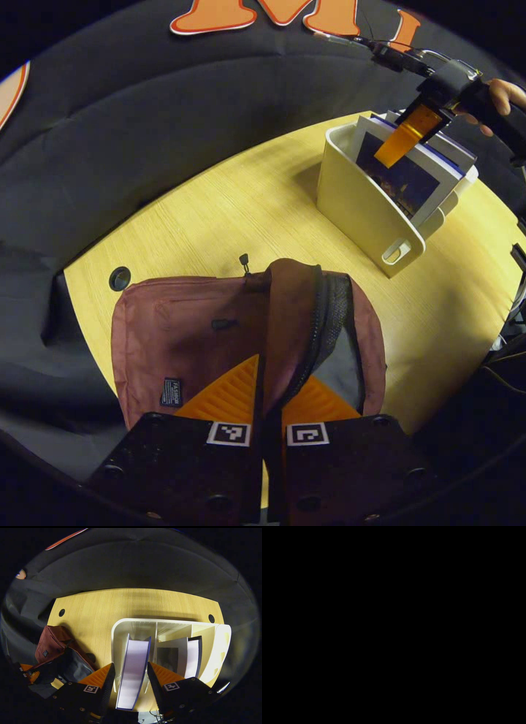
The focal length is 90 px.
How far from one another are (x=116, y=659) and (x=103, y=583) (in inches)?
11.98

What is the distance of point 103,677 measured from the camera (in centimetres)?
9.3

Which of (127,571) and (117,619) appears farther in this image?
(117,619)

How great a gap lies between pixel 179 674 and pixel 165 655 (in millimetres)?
76

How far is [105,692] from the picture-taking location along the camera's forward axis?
0.067 m

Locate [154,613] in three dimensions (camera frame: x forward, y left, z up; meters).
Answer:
(0.363, -0.102, 0.060)

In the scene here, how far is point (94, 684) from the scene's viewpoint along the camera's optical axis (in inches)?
2.90

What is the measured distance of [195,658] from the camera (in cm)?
9.8

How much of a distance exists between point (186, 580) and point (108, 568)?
25.1 cm

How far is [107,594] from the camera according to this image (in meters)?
0.391

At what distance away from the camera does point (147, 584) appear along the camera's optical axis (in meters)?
0.310

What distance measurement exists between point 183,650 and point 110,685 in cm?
12.1

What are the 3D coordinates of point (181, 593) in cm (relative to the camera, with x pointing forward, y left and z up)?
(37.7, -26.7, 19.3)

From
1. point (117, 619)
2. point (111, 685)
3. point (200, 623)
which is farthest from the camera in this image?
point (117, 619)

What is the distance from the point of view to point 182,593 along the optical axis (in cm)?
37.7

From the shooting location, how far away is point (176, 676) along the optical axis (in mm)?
82

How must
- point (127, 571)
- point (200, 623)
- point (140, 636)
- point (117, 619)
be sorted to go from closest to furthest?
point (200, 623), point (127, 571), point (140, 636), point (117, 619)

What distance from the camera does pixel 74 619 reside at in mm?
379

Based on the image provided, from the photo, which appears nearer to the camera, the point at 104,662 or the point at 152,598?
the point at 104,662

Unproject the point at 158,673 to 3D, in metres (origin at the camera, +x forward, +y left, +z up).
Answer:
(0.099, -0.038, -0.073)

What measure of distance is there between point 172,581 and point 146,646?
0.281 m

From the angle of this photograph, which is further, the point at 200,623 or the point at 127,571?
the point at 127,571

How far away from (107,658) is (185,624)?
311mm
